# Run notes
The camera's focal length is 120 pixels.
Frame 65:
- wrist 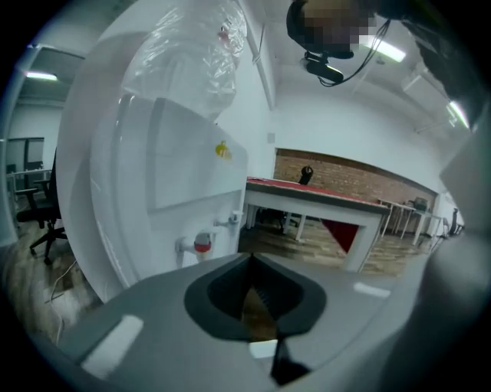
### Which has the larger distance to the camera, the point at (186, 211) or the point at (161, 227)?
The point at (186, 211).

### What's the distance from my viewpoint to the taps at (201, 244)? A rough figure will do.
151 millimetres.

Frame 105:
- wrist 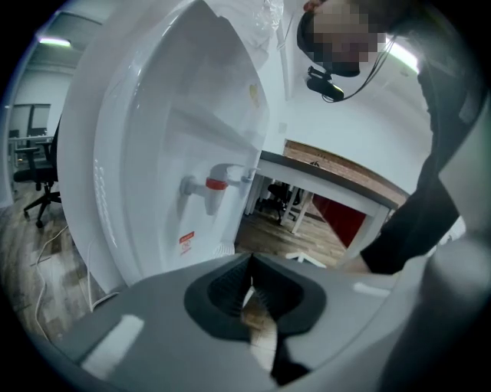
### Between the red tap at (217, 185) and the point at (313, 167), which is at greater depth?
The point at (313, 167).

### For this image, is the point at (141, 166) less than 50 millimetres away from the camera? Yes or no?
No.

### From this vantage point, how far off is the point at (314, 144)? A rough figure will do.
1778 millimetres.

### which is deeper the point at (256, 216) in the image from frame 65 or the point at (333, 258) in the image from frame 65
The point at (256, 216) in the image from frame 65.

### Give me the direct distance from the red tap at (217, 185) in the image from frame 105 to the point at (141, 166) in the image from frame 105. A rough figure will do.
77 millimetres.

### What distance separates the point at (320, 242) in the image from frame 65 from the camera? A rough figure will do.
1328 millimetres.

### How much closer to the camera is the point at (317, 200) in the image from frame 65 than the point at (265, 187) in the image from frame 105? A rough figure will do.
1758 millimetres.

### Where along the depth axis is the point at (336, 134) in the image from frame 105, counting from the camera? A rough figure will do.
1591 millimetres.

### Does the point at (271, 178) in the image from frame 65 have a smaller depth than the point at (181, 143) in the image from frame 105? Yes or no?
No.

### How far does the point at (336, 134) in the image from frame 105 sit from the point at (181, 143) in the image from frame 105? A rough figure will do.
2429 millimetres.

